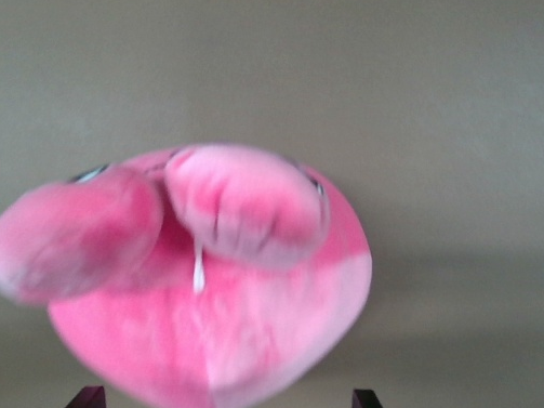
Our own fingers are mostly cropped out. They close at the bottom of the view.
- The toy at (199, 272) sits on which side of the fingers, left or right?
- Left
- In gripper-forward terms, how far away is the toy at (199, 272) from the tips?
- About 0.019 meters
